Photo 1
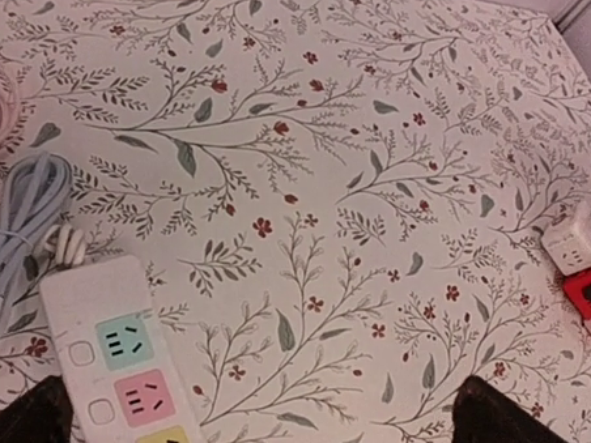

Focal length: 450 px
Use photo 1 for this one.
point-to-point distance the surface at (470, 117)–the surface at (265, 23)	11 inches
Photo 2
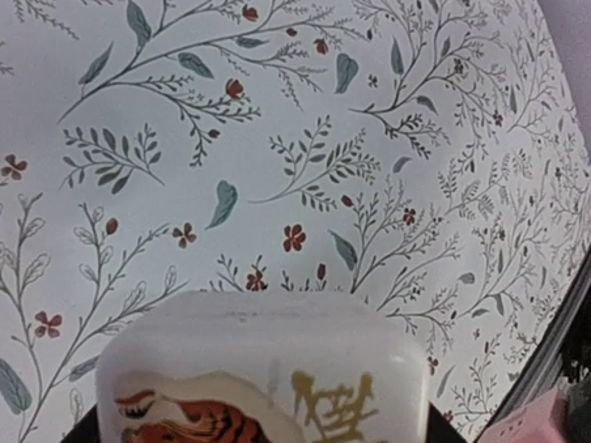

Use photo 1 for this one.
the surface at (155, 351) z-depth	11 inches
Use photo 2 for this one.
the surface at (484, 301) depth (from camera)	15 inches
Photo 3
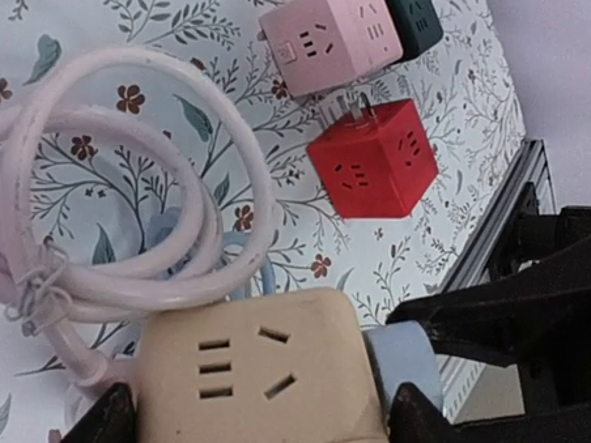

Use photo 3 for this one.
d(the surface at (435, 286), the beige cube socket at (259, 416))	14 inches
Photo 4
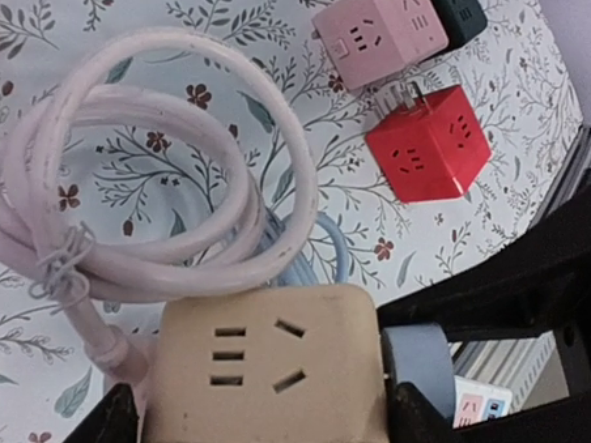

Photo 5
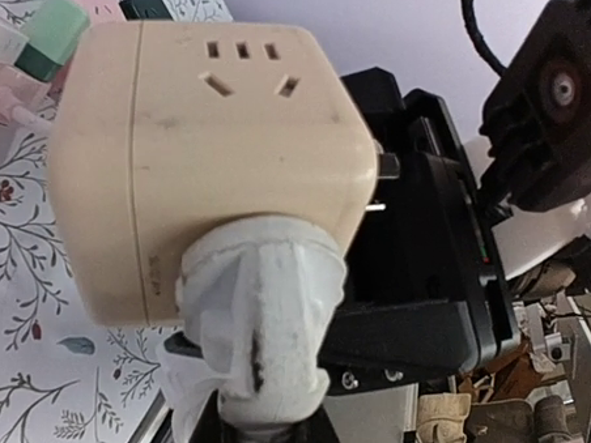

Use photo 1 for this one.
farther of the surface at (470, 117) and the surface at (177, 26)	the surface at (470, 117)
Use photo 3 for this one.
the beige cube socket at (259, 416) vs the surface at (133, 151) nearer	the beige cube socket at (259, 416)
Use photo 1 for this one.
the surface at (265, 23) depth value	19 inches
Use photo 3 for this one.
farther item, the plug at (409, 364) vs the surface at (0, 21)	the surface at (0, 21)
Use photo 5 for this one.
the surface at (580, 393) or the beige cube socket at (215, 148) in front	the beige cube socket at (215, 148)
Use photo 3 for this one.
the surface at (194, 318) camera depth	4 inches
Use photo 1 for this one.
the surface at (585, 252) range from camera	17 inches
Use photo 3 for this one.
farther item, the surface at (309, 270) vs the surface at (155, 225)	the surface at (309, 270)
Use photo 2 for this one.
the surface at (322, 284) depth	11 inches
